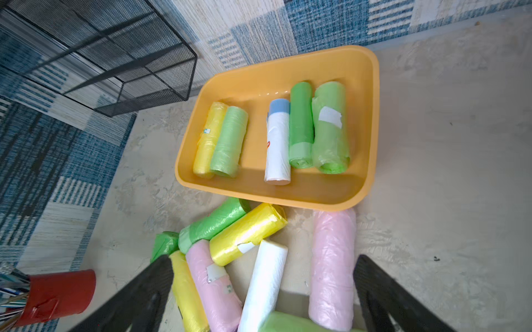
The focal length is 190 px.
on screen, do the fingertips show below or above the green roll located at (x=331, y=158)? Below.
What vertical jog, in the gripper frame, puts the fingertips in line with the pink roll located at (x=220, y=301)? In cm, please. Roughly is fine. Down: 21 cm.
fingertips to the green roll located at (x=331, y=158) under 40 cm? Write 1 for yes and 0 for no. 1
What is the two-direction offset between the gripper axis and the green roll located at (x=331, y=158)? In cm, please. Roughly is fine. Right: 10 cm / down: 2 cm.
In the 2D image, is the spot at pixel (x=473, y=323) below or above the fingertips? Below.
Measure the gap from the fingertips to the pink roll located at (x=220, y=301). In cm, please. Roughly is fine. Approx. 24 cm.
